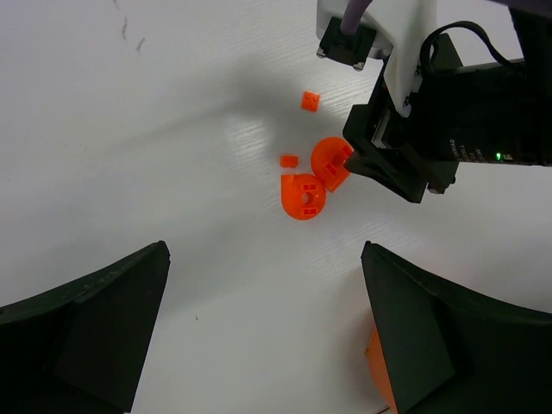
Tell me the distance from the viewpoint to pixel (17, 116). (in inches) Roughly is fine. 11
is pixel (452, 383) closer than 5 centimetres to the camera Nope.
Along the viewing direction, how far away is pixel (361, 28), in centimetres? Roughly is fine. 15
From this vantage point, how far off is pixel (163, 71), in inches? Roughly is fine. 12
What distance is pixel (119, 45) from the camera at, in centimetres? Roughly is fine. 29
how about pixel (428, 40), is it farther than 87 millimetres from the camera Yep.
